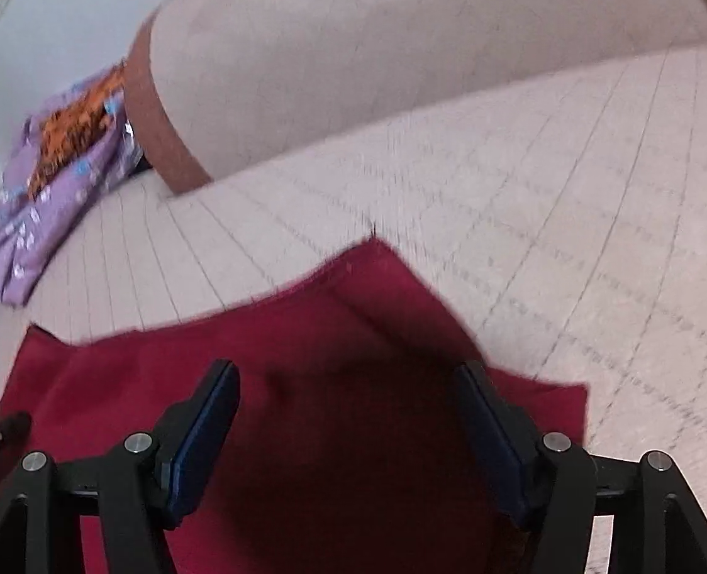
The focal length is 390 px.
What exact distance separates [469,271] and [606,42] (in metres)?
0.271

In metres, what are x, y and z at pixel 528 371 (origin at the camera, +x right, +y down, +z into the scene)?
(0.070, 0.035, 0.142)

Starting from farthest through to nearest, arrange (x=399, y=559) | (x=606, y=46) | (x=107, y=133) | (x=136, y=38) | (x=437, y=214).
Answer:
1. (x=107, y=133)
2. (x=136, y=38)
3. (x=606, y=46)
4. (x=437, y=214)
5. (x=399, y=559)

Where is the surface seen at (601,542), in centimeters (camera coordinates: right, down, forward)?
(8.7, 9.1, 9.3)

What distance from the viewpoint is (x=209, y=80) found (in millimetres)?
319

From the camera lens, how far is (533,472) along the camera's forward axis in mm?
71

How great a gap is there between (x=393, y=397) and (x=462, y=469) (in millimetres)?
37

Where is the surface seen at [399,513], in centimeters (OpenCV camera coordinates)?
(1.6, 7.6, 11.3)

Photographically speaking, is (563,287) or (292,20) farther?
(292,20)

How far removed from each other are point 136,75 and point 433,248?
0.390 metres

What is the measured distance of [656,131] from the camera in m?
0.173

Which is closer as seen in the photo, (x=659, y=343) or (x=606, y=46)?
(x=659, y=343)

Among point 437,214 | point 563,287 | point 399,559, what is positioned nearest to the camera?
point 399,559

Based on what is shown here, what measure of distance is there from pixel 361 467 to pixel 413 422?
2.4cm

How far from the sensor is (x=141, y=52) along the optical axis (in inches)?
13.19

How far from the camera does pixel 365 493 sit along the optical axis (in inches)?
4.71

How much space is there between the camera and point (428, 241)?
0.663 ft

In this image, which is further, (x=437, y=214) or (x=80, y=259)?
(x=80, y=259)

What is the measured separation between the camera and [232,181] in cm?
35.6

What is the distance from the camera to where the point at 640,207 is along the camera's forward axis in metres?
0.155

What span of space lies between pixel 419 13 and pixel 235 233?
237 millimetres

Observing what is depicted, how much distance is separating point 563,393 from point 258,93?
0.342m

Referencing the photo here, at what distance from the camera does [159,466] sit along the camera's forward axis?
70mm
